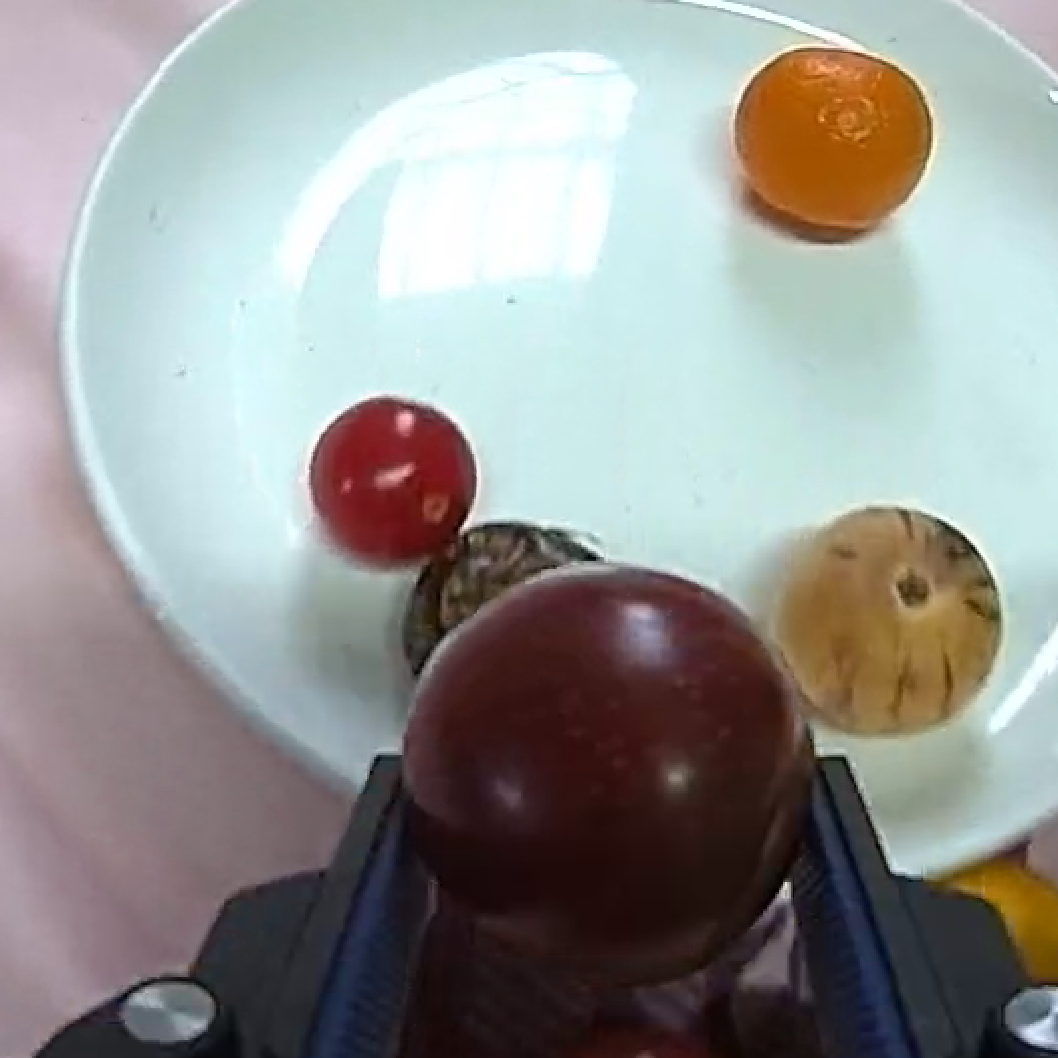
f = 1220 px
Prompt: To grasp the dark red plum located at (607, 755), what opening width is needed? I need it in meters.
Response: 0.04

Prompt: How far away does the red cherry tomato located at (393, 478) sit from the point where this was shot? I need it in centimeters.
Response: 21

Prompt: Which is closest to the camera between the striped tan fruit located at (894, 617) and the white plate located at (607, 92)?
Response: striped tan fruit

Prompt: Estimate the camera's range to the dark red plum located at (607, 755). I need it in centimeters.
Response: 10

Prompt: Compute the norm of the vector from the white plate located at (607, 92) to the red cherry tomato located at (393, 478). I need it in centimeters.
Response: 14

